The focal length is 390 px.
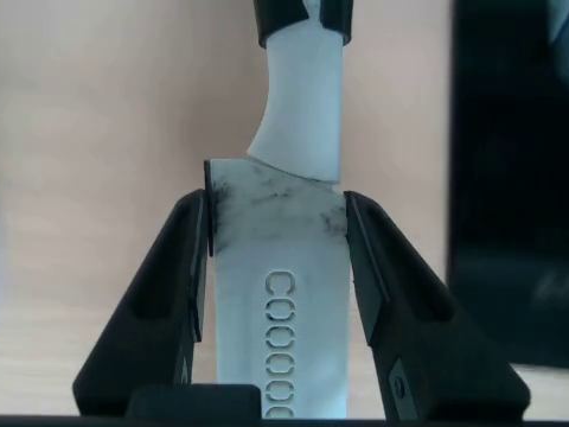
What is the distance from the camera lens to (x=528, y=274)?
281 mm

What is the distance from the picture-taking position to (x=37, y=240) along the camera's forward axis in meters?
0.266

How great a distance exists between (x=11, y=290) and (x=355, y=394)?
0.808ft

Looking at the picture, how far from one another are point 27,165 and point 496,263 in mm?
341

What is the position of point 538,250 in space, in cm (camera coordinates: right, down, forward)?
(17.3, 2.6, 28.1)

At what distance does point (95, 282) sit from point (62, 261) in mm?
30

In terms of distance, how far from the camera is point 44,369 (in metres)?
0.249

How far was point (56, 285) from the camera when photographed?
26.1cm

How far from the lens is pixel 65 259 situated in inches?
10.46

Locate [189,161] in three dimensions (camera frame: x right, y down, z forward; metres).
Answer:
(-0.065, -0.035, 0.259)

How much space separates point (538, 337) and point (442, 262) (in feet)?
0.273

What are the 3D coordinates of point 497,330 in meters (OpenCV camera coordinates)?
(0.144, 0.079, 0.277)

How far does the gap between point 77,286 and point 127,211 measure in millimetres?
63

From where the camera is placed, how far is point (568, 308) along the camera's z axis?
282 millimetres

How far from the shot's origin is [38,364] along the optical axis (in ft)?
0.818

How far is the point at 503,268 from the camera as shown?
11.02 inches

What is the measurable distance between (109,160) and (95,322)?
0.114 meters

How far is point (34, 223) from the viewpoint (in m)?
0.267
